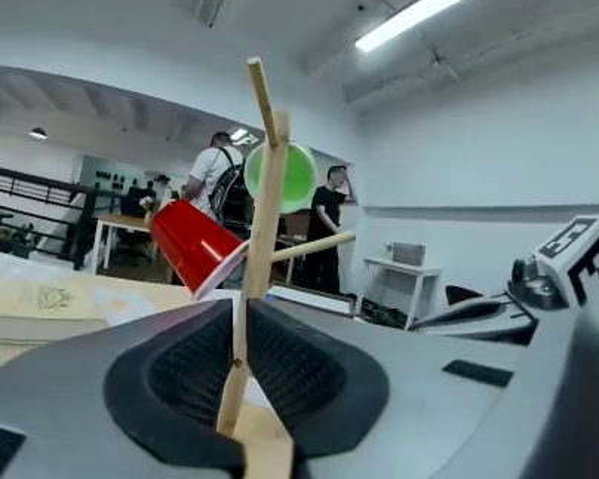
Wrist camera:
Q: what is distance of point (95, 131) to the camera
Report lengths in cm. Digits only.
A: 326
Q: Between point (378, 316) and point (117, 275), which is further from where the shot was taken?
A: point (378, 316)
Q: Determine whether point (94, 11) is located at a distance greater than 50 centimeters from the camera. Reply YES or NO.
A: YES
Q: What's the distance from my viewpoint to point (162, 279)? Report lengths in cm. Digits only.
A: 265
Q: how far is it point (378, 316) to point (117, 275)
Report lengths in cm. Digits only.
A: 351
